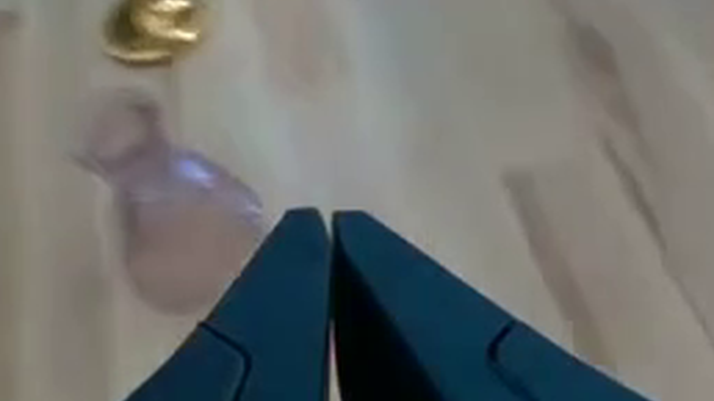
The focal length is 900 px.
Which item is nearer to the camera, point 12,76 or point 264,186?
point 264,186

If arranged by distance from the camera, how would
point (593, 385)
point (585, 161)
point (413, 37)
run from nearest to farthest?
point (593, 385) < point (585, 161) < point (413, 37)

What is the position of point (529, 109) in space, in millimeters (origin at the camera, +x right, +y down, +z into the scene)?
(74, -41, 403)

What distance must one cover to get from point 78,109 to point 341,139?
14.6 cm

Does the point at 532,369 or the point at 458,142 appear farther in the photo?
the point at 458,142

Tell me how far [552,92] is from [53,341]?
9.63 inches

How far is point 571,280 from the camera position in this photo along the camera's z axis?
360 mm

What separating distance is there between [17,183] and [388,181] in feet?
0.62

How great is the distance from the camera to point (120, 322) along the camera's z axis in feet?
1.28

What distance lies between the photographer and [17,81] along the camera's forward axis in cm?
48.1

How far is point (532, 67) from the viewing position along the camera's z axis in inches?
16.30

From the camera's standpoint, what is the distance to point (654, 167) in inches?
14.84

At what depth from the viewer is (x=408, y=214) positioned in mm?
389

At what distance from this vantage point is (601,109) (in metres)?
0.40

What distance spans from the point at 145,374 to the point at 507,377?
0.33m

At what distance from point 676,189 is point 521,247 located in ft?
0.21

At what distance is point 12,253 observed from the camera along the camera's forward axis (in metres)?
0.42

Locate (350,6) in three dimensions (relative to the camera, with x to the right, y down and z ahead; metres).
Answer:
(-0.004, -0.100, 0.457)

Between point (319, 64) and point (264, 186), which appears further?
point (319, 64)

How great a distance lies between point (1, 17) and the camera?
1.686ft

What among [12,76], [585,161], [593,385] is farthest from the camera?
[12,76]

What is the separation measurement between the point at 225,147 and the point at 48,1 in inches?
6.85

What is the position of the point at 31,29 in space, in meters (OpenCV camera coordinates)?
(-0.189, -0.100, 0.501)
